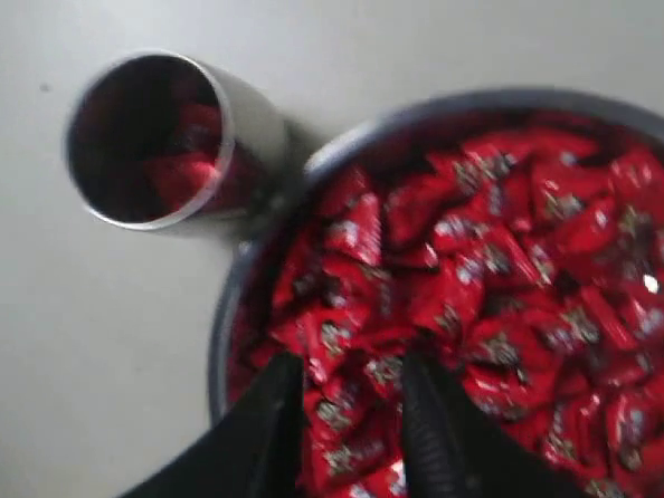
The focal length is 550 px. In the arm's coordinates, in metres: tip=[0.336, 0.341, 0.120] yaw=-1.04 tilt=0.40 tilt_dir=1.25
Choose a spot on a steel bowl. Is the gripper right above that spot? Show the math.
Steel bowl: pixel (388, 142)
Where the gripper would land: (420, 309)
Error right in the image ≈ -0.015 m
Error up in the image ≈ 0.068 m
Image right, in the arm's axes = (cos(yaw), sin(yaw)) = (cos(-1.04), sin(-1.04)) = (0.506, -0.862)
Image up, in the arm's axes = (-sin(yaw), cos(yaw)) = (0.862, 0.506)
Move = error right × image right + error up × image up = -0.015 × (0.506, -0.862) + 0.068 × (0.862, 0.506) = (0.051, 0.047) m
New position = tip + move = (0.336, 0.341) + (0.051, 0.047) = (0.387, 0.388) m
Distance to move = √(0.051² + 0.047²) = 0.069 m
Lined up (within 0.02 m)? 0.069 ≥ 0.02, so no
